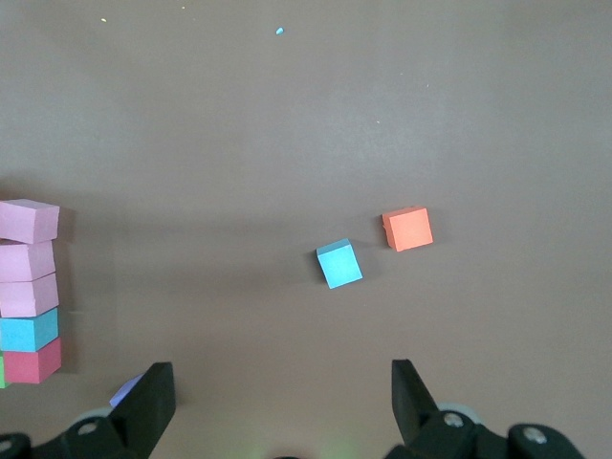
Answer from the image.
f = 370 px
Q: Sweeping the blue block at (337, 257) away from the pink block at (29, 222) means moving it which way in the image, right or left?
(A) left (B) right
A: (B) right
Q: Imagine showing someone this image flipped left-to-right; which object would they see farther right, the blue block at (337, 257) or the pink foam cube at (24, 262)?
(A) the pink foam cube (B) the blue block
A: (A) the pink foam cube
Q: If the image were rotated a full 360 degrees, which side would the pink block at (29, 222) be on, right or left?
(A) right (B) left
A: (B) left
